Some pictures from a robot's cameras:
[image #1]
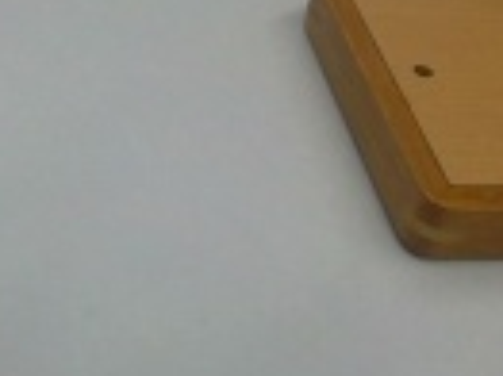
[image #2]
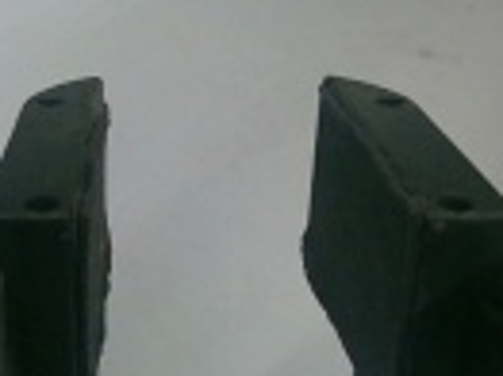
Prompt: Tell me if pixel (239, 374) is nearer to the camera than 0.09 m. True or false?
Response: false

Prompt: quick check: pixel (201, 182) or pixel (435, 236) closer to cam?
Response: pixel (435, 236)

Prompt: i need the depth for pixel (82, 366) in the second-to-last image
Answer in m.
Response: 0.187 m

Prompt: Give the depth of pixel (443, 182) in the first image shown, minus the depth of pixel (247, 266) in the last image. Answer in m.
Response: 0.058 m

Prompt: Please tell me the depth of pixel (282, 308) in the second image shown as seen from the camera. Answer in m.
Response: 0.166 m

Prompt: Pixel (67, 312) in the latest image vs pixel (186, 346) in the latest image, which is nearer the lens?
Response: pixel (67, 312) in the latest image

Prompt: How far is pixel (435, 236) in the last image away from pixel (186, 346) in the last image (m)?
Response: 0.084 m

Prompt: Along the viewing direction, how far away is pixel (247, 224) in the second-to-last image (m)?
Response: 0.232 m

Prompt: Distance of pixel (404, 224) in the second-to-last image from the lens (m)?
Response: 0.232 m

